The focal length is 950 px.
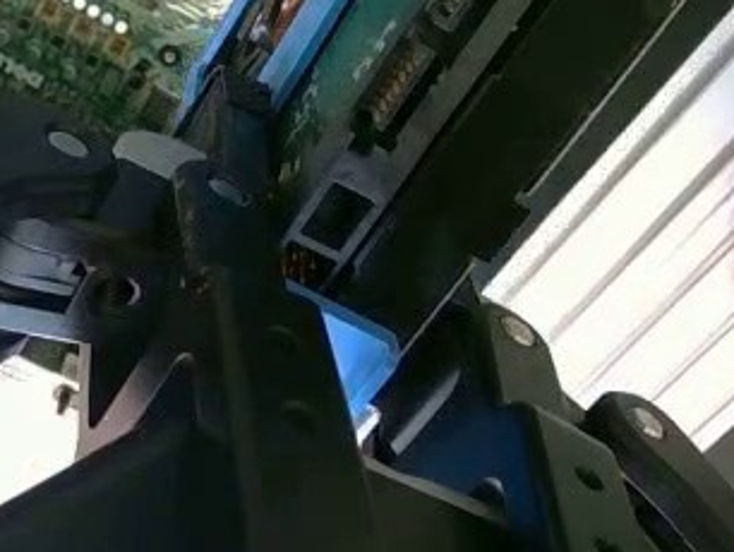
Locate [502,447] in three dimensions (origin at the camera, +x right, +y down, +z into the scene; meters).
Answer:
(0.015, 0.019, 0.109)

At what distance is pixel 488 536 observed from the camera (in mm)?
96

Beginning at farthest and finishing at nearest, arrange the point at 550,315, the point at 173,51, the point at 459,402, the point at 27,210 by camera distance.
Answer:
the point at 550,315, the point at 173,51, the point at 459,402, the point at 27,210

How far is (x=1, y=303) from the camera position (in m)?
0.108

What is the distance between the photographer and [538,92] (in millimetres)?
121

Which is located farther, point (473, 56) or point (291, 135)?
point (291, 135)

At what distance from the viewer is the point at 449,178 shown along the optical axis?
0.127 metres

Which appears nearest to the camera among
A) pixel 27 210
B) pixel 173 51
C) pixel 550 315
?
pixel 27 210

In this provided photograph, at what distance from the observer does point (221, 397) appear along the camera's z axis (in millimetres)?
83

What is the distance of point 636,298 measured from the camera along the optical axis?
568 millimetres

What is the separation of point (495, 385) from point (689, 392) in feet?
1.725

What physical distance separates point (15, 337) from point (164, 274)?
0.063 feet

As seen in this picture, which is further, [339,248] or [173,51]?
[173,51]

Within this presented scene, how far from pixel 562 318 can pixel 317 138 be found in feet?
1.502

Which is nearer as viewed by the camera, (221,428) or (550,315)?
(221,428)

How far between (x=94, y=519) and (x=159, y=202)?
5.9cm

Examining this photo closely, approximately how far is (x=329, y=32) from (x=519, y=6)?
3.7 centimetres

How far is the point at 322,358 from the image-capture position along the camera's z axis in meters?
0.095

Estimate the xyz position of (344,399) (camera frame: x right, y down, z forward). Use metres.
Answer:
(-0.002, 0.012, 0.092)

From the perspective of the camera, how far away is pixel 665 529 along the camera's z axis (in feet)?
0.383

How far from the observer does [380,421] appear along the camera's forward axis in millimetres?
136

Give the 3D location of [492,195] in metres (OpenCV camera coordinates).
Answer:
(0.016, -0.011, 0.127)
